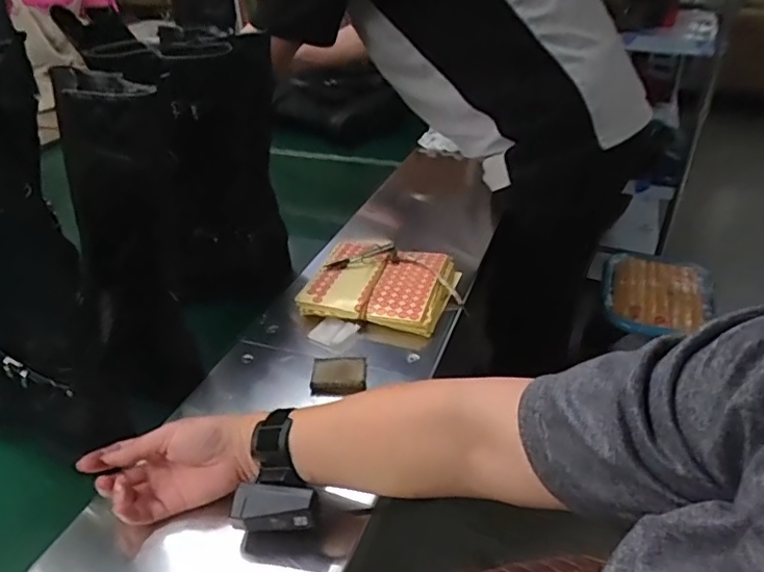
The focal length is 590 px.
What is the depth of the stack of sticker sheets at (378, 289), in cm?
80.4
